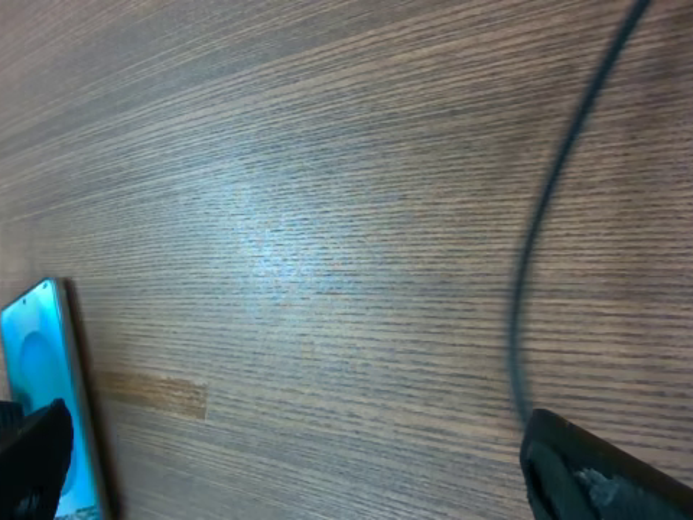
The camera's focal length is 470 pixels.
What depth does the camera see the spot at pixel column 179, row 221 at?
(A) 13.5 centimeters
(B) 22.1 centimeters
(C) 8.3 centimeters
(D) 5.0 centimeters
(B) 22.1 centimeters

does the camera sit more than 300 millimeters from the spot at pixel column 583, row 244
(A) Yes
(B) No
(B) No

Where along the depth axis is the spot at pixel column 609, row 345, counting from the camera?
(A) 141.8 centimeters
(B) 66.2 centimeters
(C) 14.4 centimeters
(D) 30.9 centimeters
(C) 14.4 centimeters

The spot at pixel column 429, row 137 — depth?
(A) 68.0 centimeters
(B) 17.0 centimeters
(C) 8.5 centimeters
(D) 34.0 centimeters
(B) 17.0 centimeters

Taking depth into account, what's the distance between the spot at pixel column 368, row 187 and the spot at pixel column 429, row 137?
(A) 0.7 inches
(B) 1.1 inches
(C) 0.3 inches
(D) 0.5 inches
(B) 1.1 inches

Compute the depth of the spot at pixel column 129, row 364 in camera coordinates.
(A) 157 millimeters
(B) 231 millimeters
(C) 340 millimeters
(B) 231 millimeters

